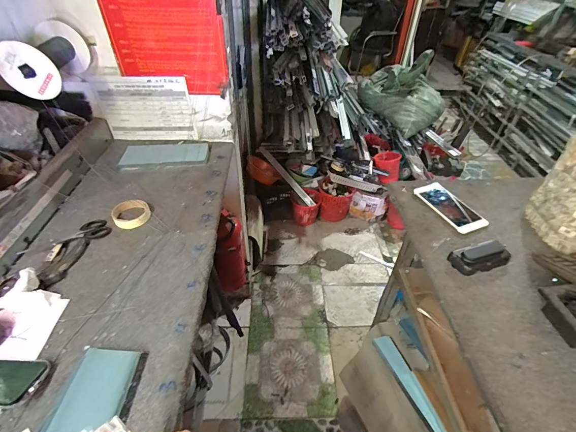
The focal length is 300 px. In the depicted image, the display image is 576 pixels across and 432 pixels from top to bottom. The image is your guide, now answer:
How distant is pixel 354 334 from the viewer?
1517 millimetres

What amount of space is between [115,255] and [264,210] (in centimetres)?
144.4

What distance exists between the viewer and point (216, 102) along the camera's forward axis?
0.951m

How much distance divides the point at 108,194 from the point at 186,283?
411 millimetres

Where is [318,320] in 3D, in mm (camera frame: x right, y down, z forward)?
(159, 541, 1558)

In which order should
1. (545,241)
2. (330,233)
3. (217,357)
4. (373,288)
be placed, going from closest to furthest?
(545,241), (217,357), (373,288), (330,233)

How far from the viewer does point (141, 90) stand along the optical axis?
3.026 feet

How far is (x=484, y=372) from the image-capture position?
0.416m

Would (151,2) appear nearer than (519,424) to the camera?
No

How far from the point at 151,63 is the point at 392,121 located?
5.278ft

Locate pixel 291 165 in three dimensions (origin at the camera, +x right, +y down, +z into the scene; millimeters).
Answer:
(27, -350, 2110)

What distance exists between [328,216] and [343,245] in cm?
22.7

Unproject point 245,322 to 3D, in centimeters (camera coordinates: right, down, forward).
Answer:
(-21.5, 54.0, 153.0)

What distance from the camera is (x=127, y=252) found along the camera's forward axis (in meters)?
0.690

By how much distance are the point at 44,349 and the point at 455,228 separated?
2.623 ft

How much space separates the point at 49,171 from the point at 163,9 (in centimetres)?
52.9

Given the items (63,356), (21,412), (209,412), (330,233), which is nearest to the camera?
(21,412)

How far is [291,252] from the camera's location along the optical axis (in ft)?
6.129

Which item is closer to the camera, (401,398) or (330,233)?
(401,398)

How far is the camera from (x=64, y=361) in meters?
0.510

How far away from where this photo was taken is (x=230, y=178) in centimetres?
112.4

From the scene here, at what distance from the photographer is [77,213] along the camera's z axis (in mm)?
769
